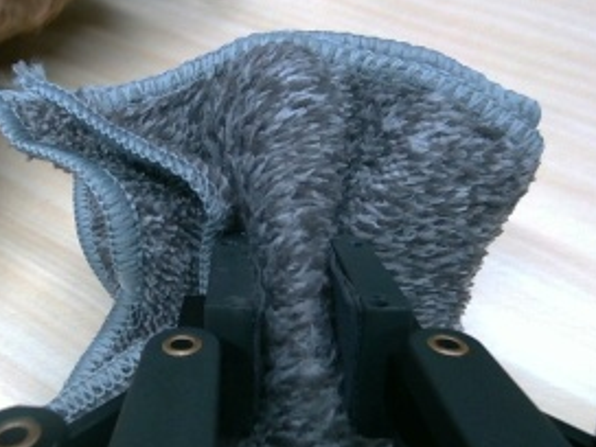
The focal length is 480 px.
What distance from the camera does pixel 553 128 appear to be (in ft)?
0.724

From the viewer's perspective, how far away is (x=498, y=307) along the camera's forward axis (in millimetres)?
178

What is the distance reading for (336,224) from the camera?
0.323 ft

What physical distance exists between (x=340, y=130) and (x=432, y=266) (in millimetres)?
36

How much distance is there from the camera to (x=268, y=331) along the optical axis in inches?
3.39

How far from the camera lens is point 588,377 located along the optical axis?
0.168 meters

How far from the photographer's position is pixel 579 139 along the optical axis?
21.9 centimetres

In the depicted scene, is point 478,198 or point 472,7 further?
point 472,7

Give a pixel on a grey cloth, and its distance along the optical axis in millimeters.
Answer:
(331, 150), 99 millimeters

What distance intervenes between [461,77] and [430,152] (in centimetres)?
2.0

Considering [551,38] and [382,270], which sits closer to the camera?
[382,270]

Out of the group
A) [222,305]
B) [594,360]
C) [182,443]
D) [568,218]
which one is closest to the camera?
[182,443]

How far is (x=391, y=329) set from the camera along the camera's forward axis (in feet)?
0.249

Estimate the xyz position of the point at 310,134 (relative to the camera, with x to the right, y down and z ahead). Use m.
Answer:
(0.002, -0.018, 0.098)

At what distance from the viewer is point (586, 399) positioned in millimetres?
164

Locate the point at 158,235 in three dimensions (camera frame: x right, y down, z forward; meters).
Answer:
(-0.031, 0.003, 0.104)

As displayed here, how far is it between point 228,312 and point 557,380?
140mm

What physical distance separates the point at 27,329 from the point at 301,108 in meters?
0.129
